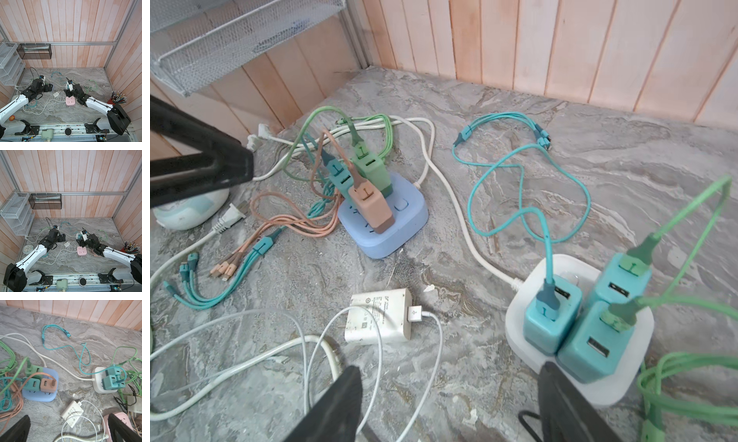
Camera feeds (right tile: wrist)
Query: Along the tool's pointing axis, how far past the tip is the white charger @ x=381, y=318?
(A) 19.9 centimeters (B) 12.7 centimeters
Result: B
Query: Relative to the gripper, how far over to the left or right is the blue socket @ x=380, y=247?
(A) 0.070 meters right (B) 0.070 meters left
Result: B
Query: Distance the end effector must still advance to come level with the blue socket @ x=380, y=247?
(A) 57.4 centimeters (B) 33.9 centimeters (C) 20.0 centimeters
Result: C
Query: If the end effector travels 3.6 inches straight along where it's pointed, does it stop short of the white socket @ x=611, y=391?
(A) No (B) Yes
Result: A
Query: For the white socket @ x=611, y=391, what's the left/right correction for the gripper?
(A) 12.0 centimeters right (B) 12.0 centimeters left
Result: A
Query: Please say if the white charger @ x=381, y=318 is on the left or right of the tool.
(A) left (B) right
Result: A
